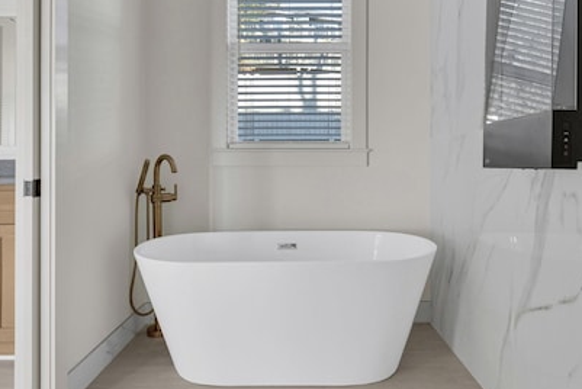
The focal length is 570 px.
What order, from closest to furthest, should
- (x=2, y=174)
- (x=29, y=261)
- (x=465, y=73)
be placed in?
(x=29, y=261)
(x=465, y=73)
(x=2, y=174)

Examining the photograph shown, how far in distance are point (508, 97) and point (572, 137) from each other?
0.57 metres

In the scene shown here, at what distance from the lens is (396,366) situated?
2.61 m

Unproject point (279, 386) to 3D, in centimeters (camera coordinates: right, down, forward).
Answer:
(-5, 82, 249)

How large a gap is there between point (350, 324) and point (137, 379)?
0.99 m

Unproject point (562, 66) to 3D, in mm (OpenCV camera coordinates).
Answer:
(735, -349, 1548)

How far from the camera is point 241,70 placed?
3425 millimetres

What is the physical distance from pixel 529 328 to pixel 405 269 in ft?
1.85

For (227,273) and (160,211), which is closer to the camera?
(227,273)

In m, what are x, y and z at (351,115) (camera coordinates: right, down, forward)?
(0.36, -0.47, 3.39)

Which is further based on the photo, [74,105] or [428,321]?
[428,321]

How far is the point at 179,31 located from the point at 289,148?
0.96 meters

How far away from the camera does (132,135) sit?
3122mm

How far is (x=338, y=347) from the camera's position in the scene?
96.1 inches

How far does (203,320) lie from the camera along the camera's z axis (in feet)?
7.92

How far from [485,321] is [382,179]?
1.20 metres

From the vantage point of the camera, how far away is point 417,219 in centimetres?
342

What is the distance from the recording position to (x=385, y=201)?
3.41 metres

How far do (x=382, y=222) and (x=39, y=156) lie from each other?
1.99 m

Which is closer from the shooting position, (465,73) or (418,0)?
(465,73)

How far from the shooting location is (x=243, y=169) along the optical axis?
3393 millimetres

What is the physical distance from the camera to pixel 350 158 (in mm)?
3391

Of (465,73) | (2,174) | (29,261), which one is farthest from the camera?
(2,174)
